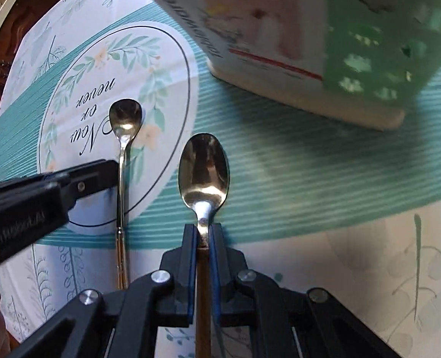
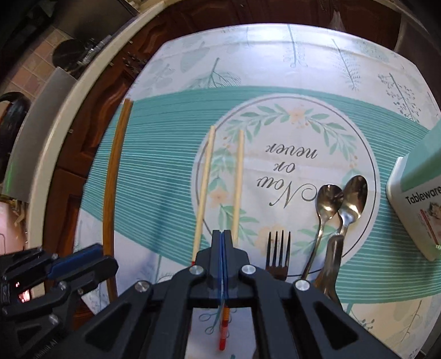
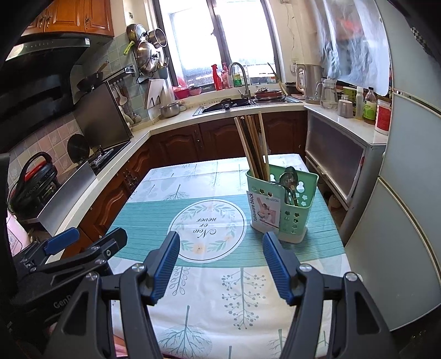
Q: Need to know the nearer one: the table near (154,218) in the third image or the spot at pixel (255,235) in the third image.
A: The spot at pixel (255,235) in the third image.
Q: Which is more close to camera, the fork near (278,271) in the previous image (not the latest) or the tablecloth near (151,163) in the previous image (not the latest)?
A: The fork.
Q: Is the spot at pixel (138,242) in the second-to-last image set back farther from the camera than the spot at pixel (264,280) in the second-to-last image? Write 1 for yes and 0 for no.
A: 1
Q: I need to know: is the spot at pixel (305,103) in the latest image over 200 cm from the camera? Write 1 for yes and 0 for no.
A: 0
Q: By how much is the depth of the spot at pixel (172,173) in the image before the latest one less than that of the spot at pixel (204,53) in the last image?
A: 105.9 cm.
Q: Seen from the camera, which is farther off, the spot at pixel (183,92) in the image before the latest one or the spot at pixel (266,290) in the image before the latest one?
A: The spot at pixel (183,92) in the image before the latest one.
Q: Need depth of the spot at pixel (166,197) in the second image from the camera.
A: Approx. 18.9 cm.
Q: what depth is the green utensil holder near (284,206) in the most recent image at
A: Approx. 27.7 cm.
